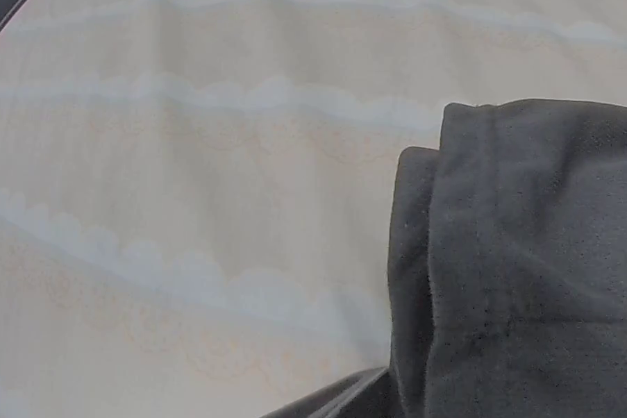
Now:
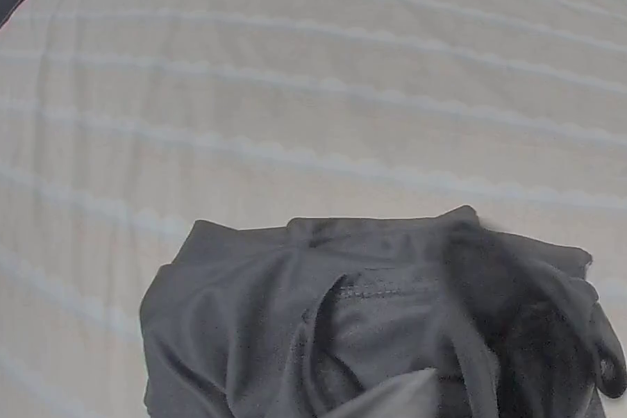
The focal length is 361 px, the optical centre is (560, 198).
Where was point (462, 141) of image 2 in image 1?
out of view
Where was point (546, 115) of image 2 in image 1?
out of view
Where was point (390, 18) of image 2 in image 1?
out of view
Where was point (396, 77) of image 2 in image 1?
out of view
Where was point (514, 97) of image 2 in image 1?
out of view
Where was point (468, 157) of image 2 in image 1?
out of view
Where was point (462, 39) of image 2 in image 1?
out of view
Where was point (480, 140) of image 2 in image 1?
out of view
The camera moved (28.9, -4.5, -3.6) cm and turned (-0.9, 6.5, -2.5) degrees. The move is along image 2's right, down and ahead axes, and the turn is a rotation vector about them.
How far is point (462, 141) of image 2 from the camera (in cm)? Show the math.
Match in image 1: out of view, so can't triangulate
Depth by eye: about 30.4 cm
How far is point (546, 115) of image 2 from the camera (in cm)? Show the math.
Match in image 1: out of view, so can't triangulate
Depth by eye: about 35.1 cm
